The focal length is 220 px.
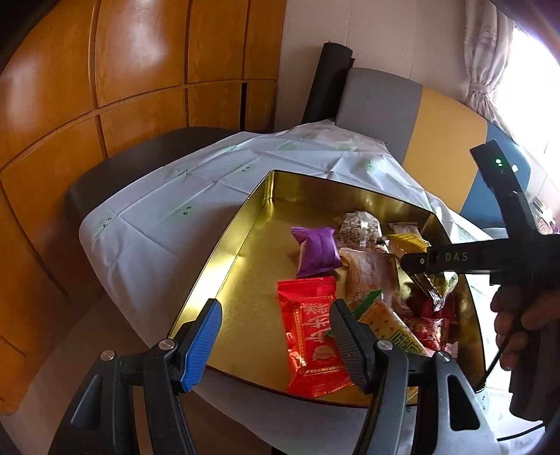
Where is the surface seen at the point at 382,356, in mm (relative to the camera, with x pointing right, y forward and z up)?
(40, 66, -42)

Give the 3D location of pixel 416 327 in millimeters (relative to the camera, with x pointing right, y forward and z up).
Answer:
(129, 155, -76)

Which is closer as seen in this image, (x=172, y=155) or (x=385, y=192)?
(x=385, y=192)

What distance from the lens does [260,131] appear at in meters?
1.270

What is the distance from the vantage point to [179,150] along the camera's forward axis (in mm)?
510

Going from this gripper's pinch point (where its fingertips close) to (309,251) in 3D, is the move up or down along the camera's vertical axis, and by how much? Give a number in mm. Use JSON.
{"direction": "up", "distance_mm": 27}

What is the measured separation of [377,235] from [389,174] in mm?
317

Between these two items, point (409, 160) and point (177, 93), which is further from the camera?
point (409, 160)

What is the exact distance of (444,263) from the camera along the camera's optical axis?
4.82 inches

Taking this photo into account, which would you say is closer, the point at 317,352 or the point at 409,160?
the point at 317,352

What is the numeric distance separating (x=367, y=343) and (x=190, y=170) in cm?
44.5

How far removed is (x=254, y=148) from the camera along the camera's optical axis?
0.502m

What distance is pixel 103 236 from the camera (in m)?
0.258

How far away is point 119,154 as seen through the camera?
1.679 ft

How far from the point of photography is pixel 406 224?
0.964 ft

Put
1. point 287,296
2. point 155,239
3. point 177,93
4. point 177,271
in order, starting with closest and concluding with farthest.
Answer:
point 287,296, point 177,271, point 155,239, point 177,93

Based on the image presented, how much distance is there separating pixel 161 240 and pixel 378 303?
26.6 cm

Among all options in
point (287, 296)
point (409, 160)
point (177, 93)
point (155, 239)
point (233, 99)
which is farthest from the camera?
point (233, 99)

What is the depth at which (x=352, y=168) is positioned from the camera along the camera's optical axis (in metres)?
0.460

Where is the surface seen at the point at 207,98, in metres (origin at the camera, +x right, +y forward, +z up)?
(-0.310, 0.784, 0.665)

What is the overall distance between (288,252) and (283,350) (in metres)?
0.120

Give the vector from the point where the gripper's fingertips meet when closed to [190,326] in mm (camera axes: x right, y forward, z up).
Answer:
(-38, -43, -3)

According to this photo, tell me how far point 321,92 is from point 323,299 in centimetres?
115.0

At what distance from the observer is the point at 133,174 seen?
404 millimetres

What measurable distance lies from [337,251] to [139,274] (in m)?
0.238

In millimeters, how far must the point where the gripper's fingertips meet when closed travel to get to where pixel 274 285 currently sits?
98

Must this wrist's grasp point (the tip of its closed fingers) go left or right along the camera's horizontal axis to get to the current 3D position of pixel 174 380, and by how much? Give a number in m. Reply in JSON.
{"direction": "left", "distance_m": 0.034}
